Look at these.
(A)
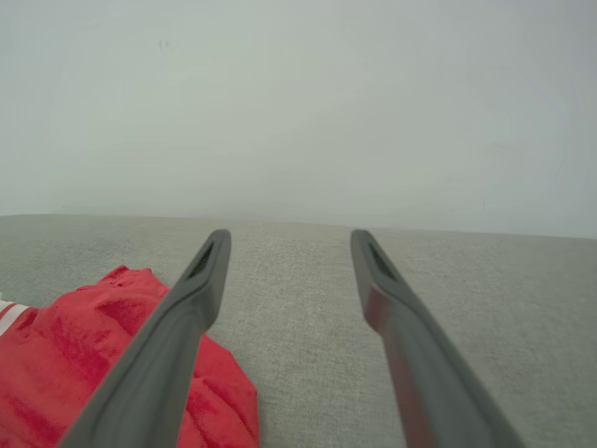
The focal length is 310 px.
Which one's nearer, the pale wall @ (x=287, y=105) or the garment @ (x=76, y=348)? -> garment
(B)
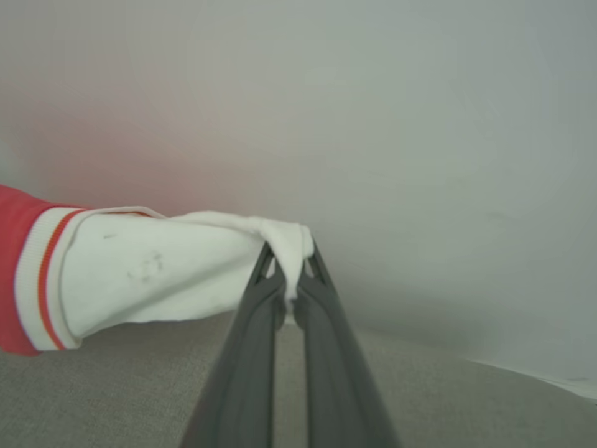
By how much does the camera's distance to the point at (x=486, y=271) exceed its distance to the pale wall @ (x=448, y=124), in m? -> 0.11
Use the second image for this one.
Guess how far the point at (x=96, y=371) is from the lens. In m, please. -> 0.22
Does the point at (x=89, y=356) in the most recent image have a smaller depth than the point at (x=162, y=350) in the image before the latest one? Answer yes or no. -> no
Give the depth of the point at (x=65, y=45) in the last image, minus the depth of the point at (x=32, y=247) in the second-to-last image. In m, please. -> -0.15
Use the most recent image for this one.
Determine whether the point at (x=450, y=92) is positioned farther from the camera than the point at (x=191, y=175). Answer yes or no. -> no
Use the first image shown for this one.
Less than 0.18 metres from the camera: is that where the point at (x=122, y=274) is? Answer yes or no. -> no
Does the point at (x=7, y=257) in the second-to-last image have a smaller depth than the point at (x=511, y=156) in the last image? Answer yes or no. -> no
